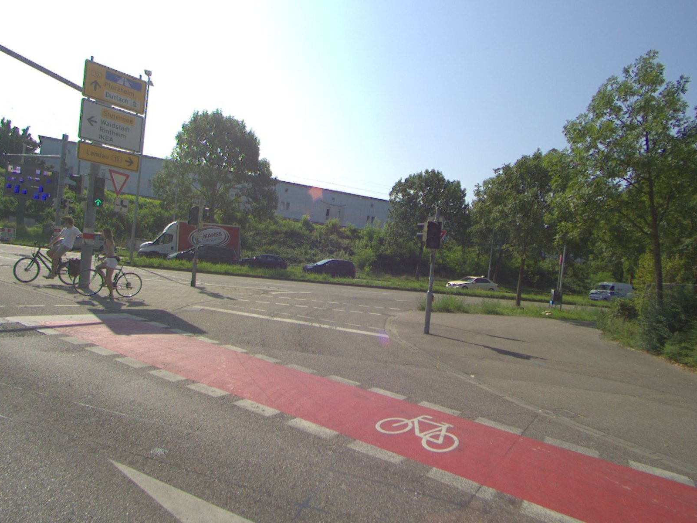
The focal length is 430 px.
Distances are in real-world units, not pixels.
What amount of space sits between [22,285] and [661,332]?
669 inches

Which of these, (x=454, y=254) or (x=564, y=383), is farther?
(x=454, y=254)

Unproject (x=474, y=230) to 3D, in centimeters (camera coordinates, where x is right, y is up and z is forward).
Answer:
(1587, 371, 5510)

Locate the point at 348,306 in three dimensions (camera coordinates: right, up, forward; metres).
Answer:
(-0.01, -1.78, 17.69)

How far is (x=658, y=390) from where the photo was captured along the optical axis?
781 cm

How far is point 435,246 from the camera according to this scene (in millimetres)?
12046

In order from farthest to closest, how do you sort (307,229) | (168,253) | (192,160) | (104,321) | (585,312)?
(307,229) > (192,160) > (168,253) > (585,312) > (104,321)

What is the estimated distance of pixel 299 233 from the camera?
5296 cm

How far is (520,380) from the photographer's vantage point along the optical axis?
763cm

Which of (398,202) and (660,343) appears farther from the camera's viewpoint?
(398,202)

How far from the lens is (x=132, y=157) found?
40.9ft

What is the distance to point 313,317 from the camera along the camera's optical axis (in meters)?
12.9

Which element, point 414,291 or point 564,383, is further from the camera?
point 414,291

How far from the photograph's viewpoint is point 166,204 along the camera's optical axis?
38371mm

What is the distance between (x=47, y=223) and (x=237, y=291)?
31.0 meters

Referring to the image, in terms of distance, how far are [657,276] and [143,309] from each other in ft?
55.3

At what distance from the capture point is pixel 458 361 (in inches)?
347

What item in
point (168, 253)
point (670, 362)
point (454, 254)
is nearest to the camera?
point (670, 362)

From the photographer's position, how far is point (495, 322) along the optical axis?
56.1ft

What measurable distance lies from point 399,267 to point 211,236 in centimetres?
2742

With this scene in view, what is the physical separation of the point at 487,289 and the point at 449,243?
47.1ft

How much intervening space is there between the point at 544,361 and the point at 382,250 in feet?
129

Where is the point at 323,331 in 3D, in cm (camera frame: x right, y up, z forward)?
(-61, -162, 1026)
